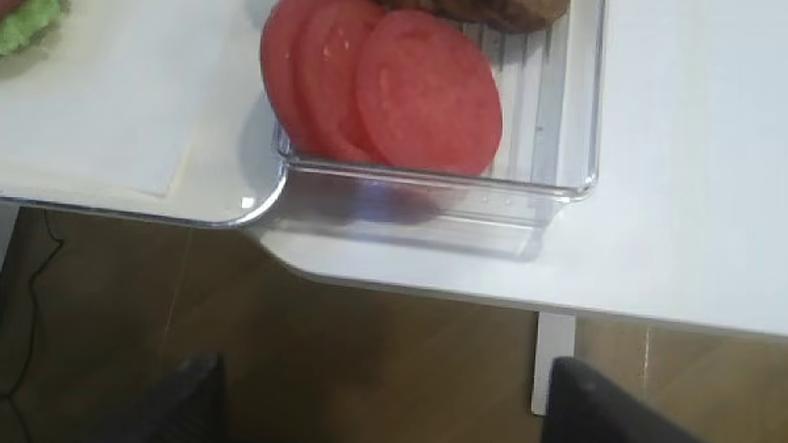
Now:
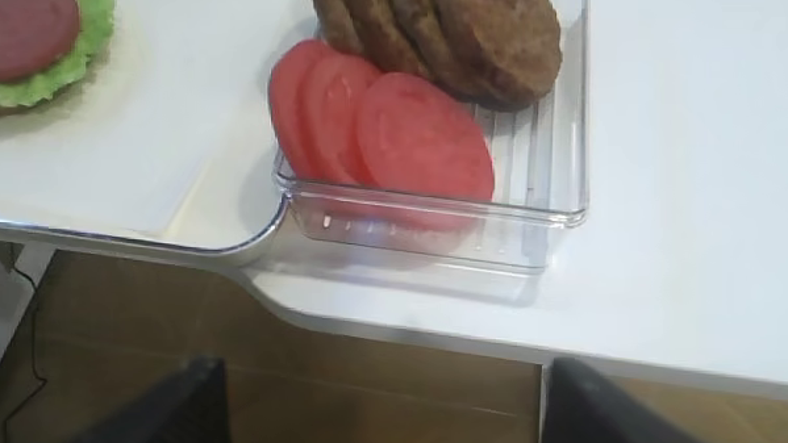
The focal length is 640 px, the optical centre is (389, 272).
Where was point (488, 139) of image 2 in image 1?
[497, 71]
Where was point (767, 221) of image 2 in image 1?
[781, 159]
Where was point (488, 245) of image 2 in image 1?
[495, 197]
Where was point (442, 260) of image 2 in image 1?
[447, 214]
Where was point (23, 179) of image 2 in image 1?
[15, 133]
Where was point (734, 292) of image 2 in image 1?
[738, 239]
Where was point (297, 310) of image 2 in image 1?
[306, 271]
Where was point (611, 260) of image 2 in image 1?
[617, 208]
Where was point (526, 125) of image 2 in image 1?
[538, 50]
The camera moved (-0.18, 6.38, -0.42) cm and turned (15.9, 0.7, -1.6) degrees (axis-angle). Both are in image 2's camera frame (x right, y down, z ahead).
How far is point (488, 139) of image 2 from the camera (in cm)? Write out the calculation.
In image 1: (497, 71)
Lens distortion: small
Corrected for the turn = (497, 71) rotated by (-15.9, -0.7, 1.6) degrees = (487, 258)
Parallax in y = 258 - 139 = 119 px
Pixels from centre = 258 - 272 = -14 px
Depth = (focal length * move down - pixels from centre * move ahead) / parallax = (640 * 6.38 - (-14) * (-0.42)) / 119 = (4083.2 - 5.88) / 119 = 4077.32 / 119 = 34.3 cm
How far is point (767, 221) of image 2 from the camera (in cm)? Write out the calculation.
In image 1: (781, 159)
Lens distortion: small
Corrected for the turn = (781, 159) rotated by (-15.9, -0.7, 1.6) degrees = (768, 349)
Parallax in y = 349 - 221 = 128 px
Pixels from centre = 349 - 272 = 77 px
Depth = (focal length * move down - pixels from centre * move ahead) / parallax = (640 * 6.38 - 77 * (-0.42)) / 128 = (4083.2 - (-32.34)) / 128 = 4115.54 / 128 = 32.2 cm
